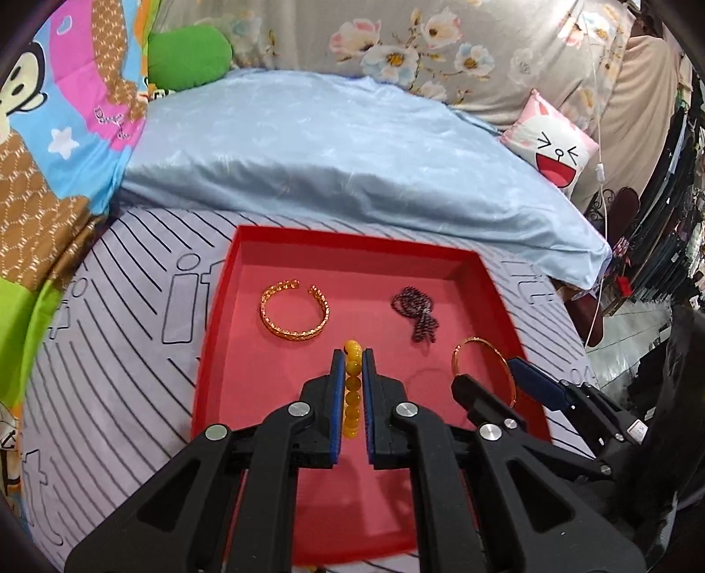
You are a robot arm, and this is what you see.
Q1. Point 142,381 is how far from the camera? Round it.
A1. 6 in or so.

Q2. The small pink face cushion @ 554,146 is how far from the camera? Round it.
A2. 29 in or so.

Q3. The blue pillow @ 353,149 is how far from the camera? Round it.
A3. 16 in or so.

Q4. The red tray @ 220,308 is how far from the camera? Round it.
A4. 7 in or so.

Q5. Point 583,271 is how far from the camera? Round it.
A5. 19 in or so.

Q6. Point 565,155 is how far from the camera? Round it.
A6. 28 in or so.

